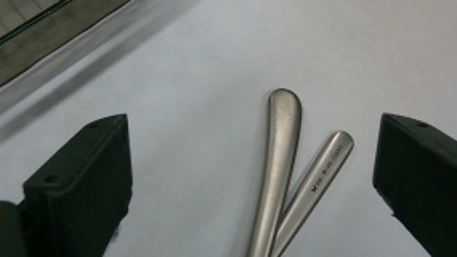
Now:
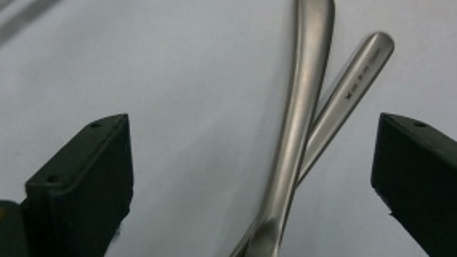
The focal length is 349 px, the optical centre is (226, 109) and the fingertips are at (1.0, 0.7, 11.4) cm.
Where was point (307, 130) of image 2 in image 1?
[277, 218]
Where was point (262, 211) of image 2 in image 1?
out of view
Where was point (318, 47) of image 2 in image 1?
[287, 145]
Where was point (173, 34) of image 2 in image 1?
[162, 130]
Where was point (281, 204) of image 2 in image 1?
out of view
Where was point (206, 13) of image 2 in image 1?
[191, 112]
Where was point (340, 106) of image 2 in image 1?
[307, 198]
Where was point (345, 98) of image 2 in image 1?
[311, 191]
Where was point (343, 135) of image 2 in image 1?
[310, 224]
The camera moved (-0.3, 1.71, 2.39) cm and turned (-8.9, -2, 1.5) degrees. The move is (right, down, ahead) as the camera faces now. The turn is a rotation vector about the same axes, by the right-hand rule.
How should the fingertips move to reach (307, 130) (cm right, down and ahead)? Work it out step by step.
Same point in image 1: (277, 218)
Lens distortion: small
Without the rotation = (277, 218) rotated by (8.9, 2, -1.5) degrees = (290, 160)
Parallax in y = 160 - 130 = 30 px
Pixels from centre = 160 - 109 = 51 px
Depth = (focal length * move down - pixels from centre * move ahead) / parallax = (349 * 1.71 - 51 * 2.39) / 30 = (596.79 - 121.89) / 30 = 474.9 / 30 = 15.8 cm
Right of the camera = (x - centre x) * depth / focal length = (307 - 226) * 15.8 / 349 = 3.7 cm
Down from the camera = (y - centre y) * depth / focal length = (130 - 109) * 15.8 / 349 = 1.0 cm
Offset = (right, down, depth) - fingertips = (3.7, 1.0, 15.8) - (1.0, 0.7, 11.4) = (2.7, 0.3, 4.4) cm
Between the fingers? no
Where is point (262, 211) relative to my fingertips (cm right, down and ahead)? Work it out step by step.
Same point in image 1: out of view, so can't triangulate
Depth by eye ≈ 14.5 cm
Right of the camera = (x - centre x) * depth / focal length = (262 - 226) * 14.5 / 349 = 1.5 cm
Down from the camera = (y - centre y) * depth / focal length = (211 - 109) * 14.5 / 349 = 4.2 cm
Offset = (right, down, depth) - fingertips = (1.5, 4.2, 14.5) - (1.0, 0.7, 11.4) = (0.5, 3.5, 3.1) cm
Between the fingers? no
